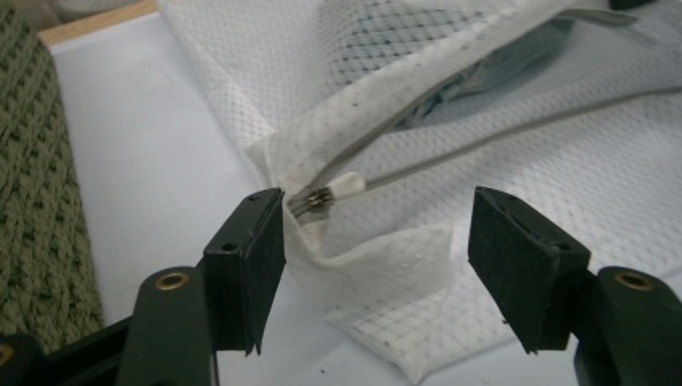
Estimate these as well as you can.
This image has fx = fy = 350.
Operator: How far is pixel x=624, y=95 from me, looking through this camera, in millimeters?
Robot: Maybe 237 mm.
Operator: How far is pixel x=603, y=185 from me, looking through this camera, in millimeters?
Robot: Maybe 196 mm.
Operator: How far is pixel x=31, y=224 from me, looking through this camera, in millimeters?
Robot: Maybe 155 mm.
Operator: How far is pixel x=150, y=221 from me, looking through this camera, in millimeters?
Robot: Maybe 204 mm.
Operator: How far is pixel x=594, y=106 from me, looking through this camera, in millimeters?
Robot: Maybe 233 mm.
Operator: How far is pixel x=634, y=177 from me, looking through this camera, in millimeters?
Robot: Maybe 199 mm.
